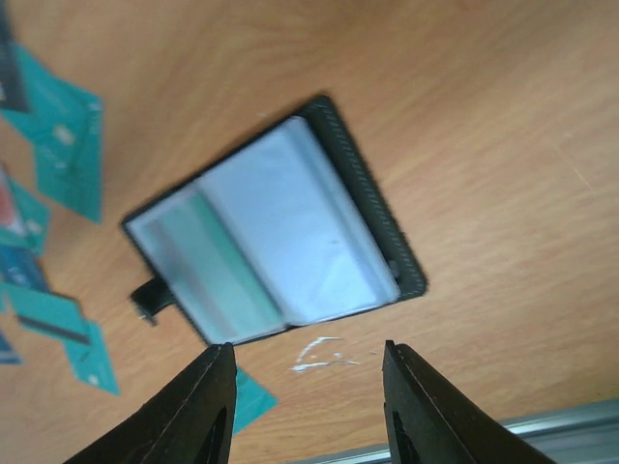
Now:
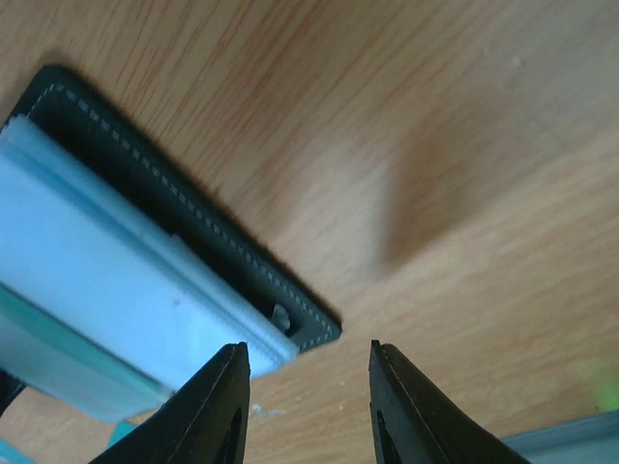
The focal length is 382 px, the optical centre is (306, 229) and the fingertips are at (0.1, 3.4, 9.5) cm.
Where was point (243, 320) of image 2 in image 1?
[372, 264]
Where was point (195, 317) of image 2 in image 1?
[342, 255]
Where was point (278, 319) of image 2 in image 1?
[392, 269]
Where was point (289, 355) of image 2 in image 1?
[393, 296]
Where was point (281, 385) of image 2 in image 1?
[366, 335]
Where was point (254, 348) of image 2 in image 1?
[370, 286]
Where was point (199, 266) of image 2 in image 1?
[360, 221]
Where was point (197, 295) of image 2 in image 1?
[349, 240]
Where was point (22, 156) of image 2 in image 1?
[291, 136]
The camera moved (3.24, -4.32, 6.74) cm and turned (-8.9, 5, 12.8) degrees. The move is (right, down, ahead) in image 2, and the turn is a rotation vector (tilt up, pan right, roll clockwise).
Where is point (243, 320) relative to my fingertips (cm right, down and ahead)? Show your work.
In image 1: (372, 264)
Lens distortion: small
Corrected for the turn = (372, 264) rotated by (8.9, -5, -12.8) degrees = (338, 193)
Disparity in y = 193 − 320 = -127 px
Pixels from centre = 193 − 229 = -36 px
Depth = (focal length × move down − pixels from centre × move ahead) / disparity = (382 × (-4.32) − (-36) × 6.74) / (-127) = (-1650.24 − (-242.64)) / (-127) = -1407.6 / (-127) = 11.1 cm
Right of the camera = (x − centre x) × depth / focal length = (243 − 306) × 11.1 / 382 = -1.8 cm
Down from the camera = (y − centre y) × depth / focal length = (320 − 229) × 11.1 / 382 = 2.6 cm
From the fingertips = (right, down, depth) − fingertips = (-1.8, 2.6, 11.1) − (0.1, 3.4, 9.5) = (-1.9, -0.8, 1.6) cm
Would the fingertips close on that exact spot? no
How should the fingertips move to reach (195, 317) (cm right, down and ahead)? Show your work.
In image 1: (342, 255)
Lens distortion: small
Corrected for the turn = (342, 255) rotated by (8.9, -5, -12.8) degrees = (307, 191)
Disparity in y = 191 − 317 = -126 px
Pixels from centre = 191 − 229 = -38 px
Depth = (focal length × move down − pixels from centre × move ahead) / disparity = (382 × (-4.32) − (-38) × 6.74) / (-126) = (-1650.24 − (-256.12)) / (-126) = -1394.12 / (-126) = 11.1 cm
Right of the camera = (x − centre x) × depth / focal length = (195 − 306) × 11.1 / 382 = -3.2 cm
Down from the camera = (y − centre y) × depth / focal length = (317 − 229) × 11.1 / 382 = 2.6 cm
From the fingertips = (right, down, depth) − fingertips = (-3.2, 2.6, 11.1) − (0.1, 3.4, 9.5) = (-3.3, -0.8, 1.6) cm
Would the fingertips close on that exact spot? no
